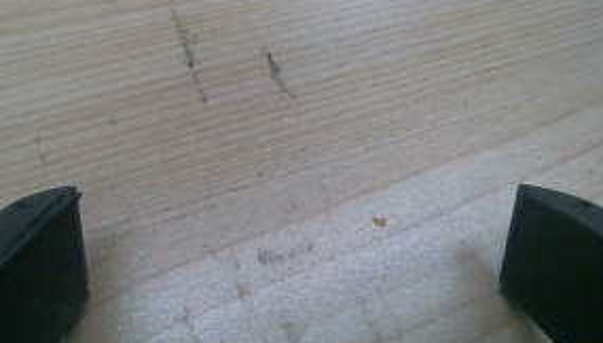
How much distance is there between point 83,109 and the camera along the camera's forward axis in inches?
4.50

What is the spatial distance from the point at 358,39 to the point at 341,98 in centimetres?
2.2

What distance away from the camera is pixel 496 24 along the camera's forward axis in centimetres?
14.1

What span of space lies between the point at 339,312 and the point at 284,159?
38mm

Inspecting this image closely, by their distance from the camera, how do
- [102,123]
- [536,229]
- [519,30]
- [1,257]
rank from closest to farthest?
[1,257], [536,229], [102,123], [519,30]

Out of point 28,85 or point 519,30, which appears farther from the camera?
point 519,30

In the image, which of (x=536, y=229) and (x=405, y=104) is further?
(x=405, y=104)

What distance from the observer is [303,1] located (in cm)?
13.9

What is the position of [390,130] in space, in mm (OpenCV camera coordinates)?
(22, -10, 120)

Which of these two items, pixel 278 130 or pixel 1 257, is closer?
pixel 1 257

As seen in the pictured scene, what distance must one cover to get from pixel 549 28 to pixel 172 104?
110 mm

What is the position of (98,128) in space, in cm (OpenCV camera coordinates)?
(-5.2, -1.1, 11.2)

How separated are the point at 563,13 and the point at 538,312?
0.100 m

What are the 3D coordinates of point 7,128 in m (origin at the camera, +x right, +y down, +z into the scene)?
(-0.076, -0.011, 0.110)

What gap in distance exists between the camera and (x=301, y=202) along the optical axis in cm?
10.9

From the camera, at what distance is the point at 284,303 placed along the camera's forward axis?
9.7 centimetres

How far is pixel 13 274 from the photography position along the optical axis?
2.34 inches

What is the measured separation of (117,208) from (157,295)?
23 millimetres

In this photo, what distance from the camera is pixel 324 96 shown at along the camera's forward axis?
0.123m

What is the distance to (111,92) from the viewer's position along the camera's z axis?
11.8 centimetres

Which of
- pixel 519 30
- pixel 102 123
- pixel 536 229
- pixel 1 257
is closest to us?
pixel 1 257

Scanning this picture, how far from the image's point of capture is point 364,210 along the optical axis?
0.358 feet

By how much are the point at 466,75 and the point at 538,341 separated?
0.069m
